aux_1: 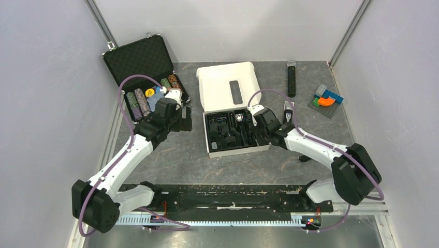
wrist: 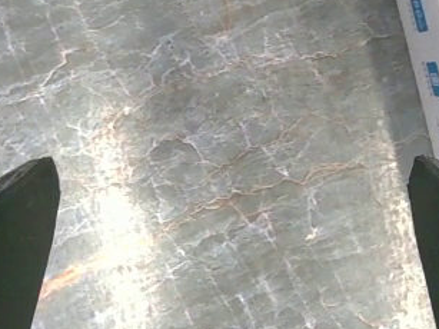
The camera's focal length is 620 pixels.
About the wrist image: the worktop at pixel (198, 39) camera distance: 11.4 in.
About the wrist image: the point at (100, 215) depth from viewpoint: 11.8 in.
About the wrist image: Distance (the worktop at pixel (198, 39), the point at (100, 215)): 3.7 in.
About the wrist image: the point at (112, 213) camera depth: 11.8 in.
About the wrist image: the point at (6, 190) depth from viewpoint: 4.8 in.
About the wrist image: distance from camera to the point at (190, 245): 11.9 in.
